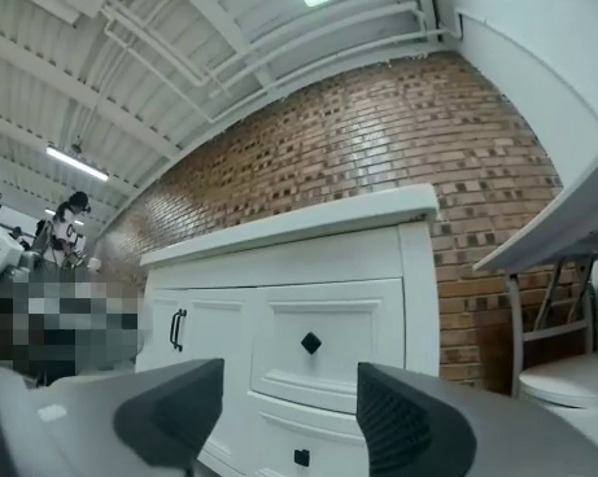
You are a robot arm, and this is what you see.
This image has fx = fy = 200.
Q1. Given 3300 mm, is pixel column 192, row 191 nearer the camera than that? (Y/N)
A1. Y

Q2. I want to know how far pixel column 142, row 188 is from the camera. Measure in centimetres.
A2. 316.5 cm

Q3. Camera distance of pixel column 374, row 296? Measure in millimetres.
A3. 297 mm

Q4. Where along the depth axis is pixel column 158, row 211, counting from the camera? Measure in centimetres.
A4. 226.4 cm

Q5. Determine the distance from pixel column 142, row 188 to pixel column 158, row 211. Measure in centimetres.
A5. 161.9 cm

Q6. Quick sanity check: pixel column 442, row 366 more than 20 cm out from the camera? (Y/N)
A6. Y

